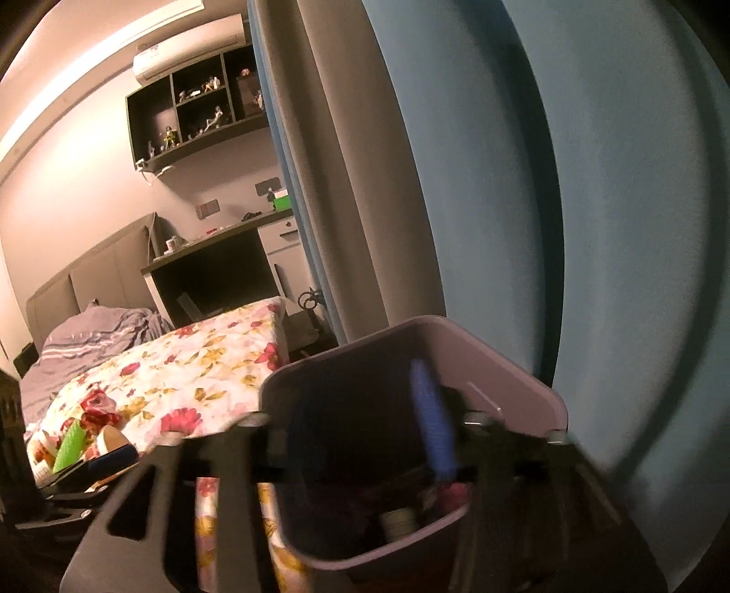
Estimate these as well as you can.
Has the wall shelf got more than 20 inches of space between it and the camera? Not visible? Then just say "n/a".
Yes.

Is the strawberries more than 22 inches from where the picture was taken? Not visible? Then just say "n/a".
n/a

